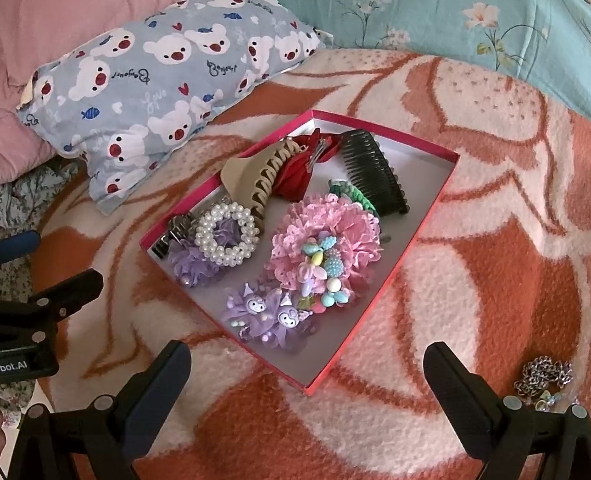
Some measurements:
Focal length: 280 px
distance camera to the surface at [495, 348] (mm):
170
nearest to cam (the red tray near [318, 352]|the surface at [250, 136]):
red tray near [318, 352]
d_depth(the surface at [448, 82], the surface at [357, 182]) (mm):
76
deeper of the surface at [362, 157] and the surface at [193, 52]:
surface at [193, 52]
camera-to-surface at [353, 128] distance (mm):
346
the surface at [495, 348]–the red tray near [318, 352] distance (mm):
142
